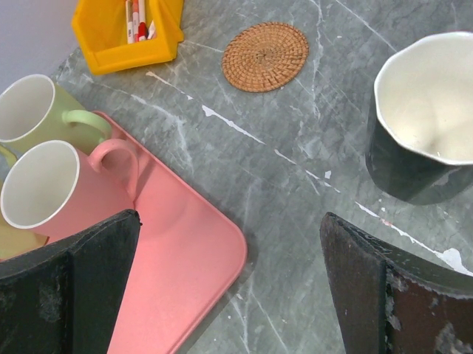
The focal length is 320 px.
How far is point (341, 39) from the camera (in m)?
0.374
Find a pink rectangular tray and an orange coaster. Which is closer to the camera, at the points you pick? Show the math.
Pink rectangular tray: pixel (190, 254), depth ≈ 31.9 cm
Orange coaster: pixel (266, 53), depth ≈ 38.9 cm
Depths: 31.9 < 38.9
Answer: pink rectangular tray
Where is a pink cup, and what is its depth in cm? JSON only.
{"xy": [49, 176], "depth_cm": 30.8}
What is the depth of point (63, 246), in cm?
9.7
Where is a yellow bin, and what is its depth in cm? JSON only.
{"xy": [111, 55], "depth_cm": 41.2}
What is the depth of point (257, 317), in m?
0.283
